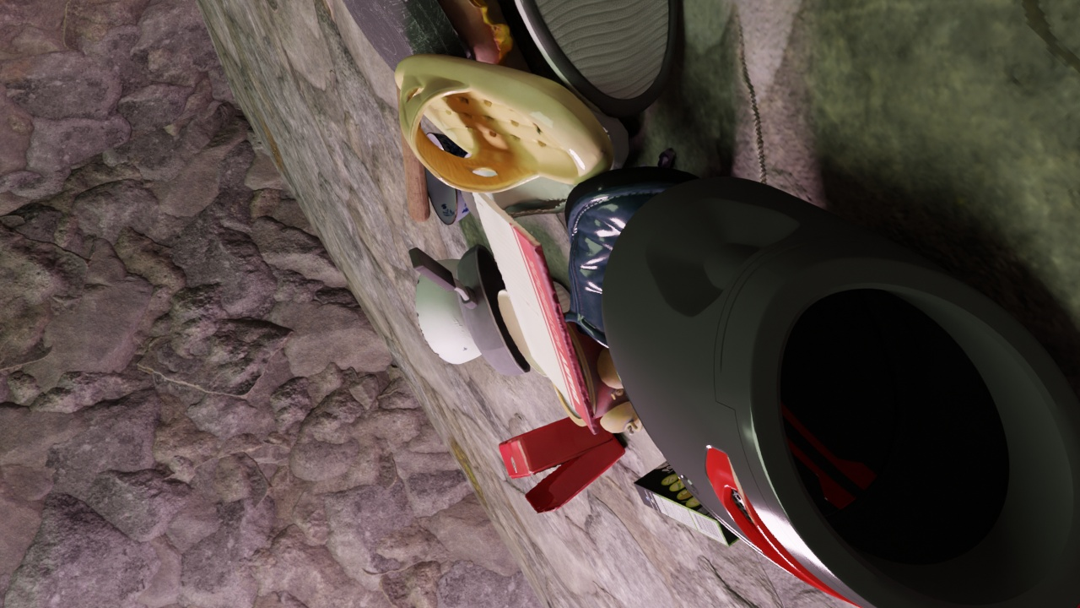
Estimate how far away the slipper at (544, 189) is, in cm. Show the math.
Edge pixels: (474, 216), (620, 121)
Real size across the view ≈ 15.4 cm
Apparent size = √((620 - 474)² + (216 - 121)²) = 174 px
Focal length ≈ 770 px
Distance from the camera = focal length · real size / apparent size = 770 · 15.4 / 174 = 68.1 cm
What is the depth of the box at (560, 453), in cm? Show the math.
Edge pixels: (528, 502), (617, 435)
Real size across the view ≈ 14.7 cm
Apparent size = √((617 - 528)² + (502 - 435)²) = 111 px
Distance from the camera = focal length · real size / apparent size = 770 · 14.7 / 111 = 102.0 cm
